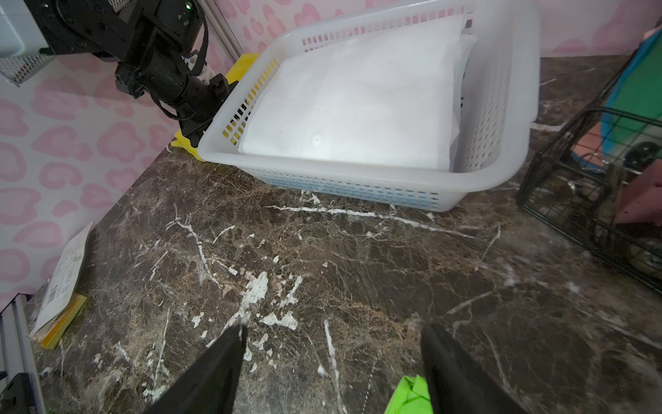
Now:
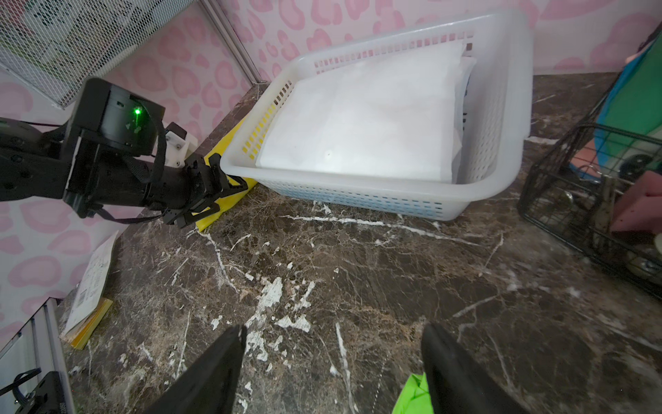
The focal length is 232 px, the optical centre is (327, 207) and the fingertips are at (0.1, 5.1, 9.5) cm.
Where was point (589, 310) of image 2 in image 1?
[588, 306]
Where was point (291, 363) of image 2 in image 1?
[277, 363]
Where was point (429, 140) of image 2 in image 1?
[425, 125]
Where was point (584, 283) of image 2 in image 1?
[584, 278]
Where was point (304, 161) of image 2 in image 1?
[291, 148]
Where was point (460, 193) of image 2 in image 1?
[458, 183]
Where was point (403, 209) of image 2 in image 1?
[396, 200]
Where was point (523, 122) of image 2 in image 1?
[531, 105]
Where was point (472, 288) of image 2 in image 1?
[468, 283]
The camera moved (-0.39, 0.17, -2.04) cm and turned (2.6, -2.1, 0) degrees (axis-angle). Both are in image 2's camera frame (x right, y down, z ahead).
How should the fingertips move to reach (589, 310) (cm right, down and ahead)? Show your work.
Match in image 1: (588, 306)
Lens distortion: small
With the camera's turn undone = (588, 306) rotated by (-2.6, 2.1, 0) degrees = (614, 323)
Parallax in x = 614 - 589 = 25 px
Pixels from centre = 614 - 327 = 287 px
Depth = (focal length * move right - pixels from centre * move ahead) / parallax = (232 * (-0.39) - 287 * (-2.04)) / 25 = (-90.48 - (-585.48)) / 25 = 495 / 25 = 19.8 cm
Right of the camera: about 22.4 cm
Down from the camera: about 8.2 cm
From the fingertips = (right, down, depth) - fingertips = (22.4, 8.2, 19.8) - (0.1, 5.1, 9.5) = (22.3, 3.1, 10.3) cm
Is that point where the fingertips would close? no
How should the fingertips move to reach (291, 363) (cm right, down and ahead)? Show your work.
Match in image 1: (277, 363)
Lens distortion: small
With the camera's turn undone = (277, 363) rotated by (-2.6, 2.1, 0) degrees = (284, 378)
Parallax in y = 378 - 363 = 15 px
Pixels from centre = 378 - 207 = 171 px
Depth = (focal length * move down - pixels from centre * move ahead) / parallax = (232 * 0.17 - 171 * (-2.04)) / 15 = (39.44 - (-348.84)) / 15 = 388.28 / 15 = 25.9 cm
Right of the camera: about -4.0 cm
Down from the camera: about 16.3 cm
From the fingertips = (right, down, depth) - fingertips = (-4.0, 16.3, 25.9) - (0.1, 5.1, 9.5) = (-4.1, 11.2, 16.4) cm
Is that point where the fingertips would close? no
